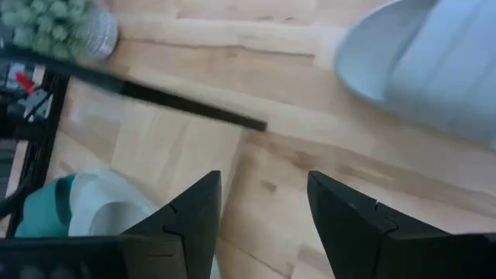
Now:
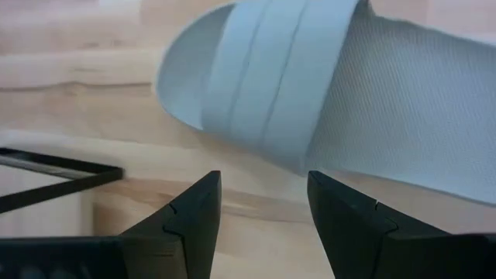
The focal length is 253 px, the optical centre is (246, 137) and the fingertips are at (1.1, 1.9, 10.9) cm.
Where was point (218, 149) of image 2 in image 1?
[373, 119]
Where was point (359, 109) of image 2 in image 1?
out of view
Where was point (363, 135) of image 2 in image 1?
out of view
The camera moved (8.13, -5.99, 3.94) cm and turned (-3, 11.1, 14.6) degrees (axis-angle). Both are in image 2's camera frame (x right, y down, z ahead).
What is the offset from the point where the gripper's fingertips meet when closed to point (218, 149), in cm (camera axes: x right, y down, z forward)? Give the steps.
Same point in image 1: (373, 119)
Lens distortion: small
With the camera's turn undone = (373, 119) rotated by (3, -11.1, -14.6) degrees = (308, 84)
Parallax in x = 308 - 218 = 90 px
Pixels from centre = 308 - 246 = 62 px
Depth = (focal length * move right - pixels from centre * move ahead) / parallax = (253 * 8.13 - 62 * 3.94) / 90 = (2056.89 - 244.28) / 90 = 1812.61 / 90 = 20.1 cm
Right of the camera = (x - centre x) * depth / focal length = (218 - 246) * 20.1 / 253 = -2.2 cm
Down from the camera = (y - centre y) * depth / focal length = (149 - 137) * 20.1 / 253 = 1.0 cm
Offset = (right, down, depth) - fingertips = (-2.2, 1.0, 20.1) - (1.1, 1.9, 10.9) = (-3.3, -0.9, 9.2) cm
Between the fingers? no
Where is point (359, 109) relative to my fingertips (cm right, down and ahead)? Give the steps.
Same point in image 1: out of view, so can't triangulate
Depth by eye ~ 16.6 cm
Right of the camera = (x - centre x) * depth / focal length = (359 - 246) * 16.6 / 253 = 7.4 cm
Down from the camera = (y - centre y) * depth / focal length = (109 - 137) * 16.6 / 253 = -1.8 cm
Offset = (right, down, depth) - fingertips = (7.4, -1.8, 16.6) - (1.1, 1.9, 10.9) = (6.3, -3.7, 5.7) cm
Between the fingers? no
